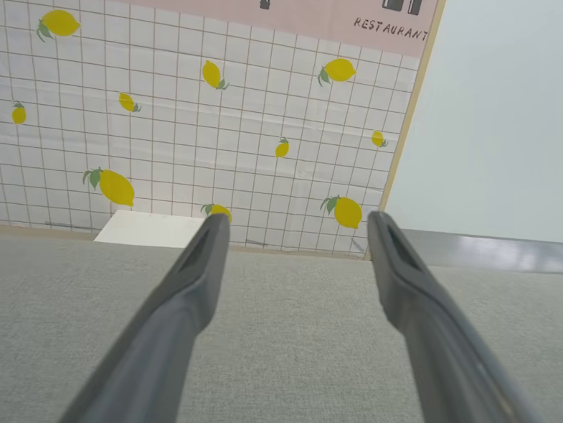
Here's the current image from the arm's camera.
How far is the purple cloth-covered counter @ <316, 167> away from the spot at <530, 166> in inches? not visible
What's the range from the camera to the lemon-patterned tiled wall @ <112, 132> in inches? 31.3
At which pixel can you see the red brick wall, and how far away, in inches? no red brick wall in this image
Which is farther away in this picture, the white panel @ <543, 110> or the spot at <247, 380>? white panel @ <543, 110>
